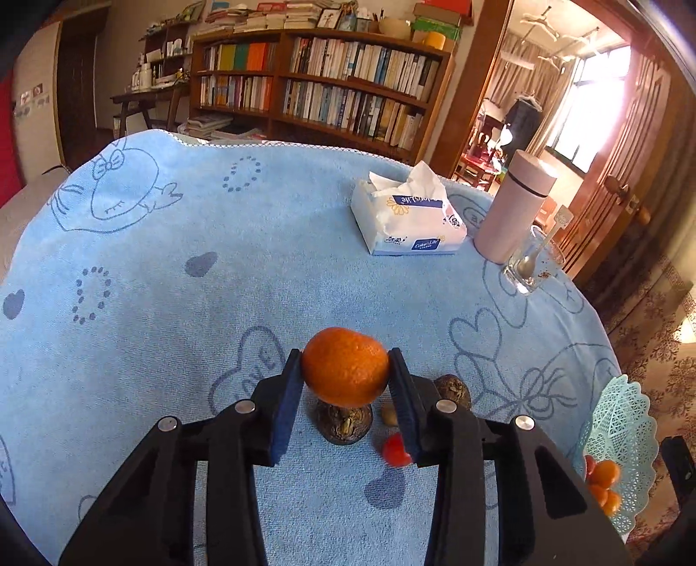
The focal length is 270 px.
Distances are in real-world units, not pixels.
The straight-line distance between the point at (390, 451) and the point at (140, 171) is 405 mm.
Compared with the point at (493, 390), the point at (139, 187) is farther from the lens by 41 mm.
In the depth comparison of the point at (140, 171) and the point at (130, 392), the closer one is the point at (130, 392).
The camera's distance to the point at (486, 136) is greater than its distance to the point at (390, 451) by 2148 mm.
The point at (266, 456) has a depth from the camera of 62 mm.
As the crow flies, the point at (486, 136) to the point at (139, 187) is 3123 mm.
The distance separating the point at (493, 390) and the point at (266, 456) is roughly 224 mm.
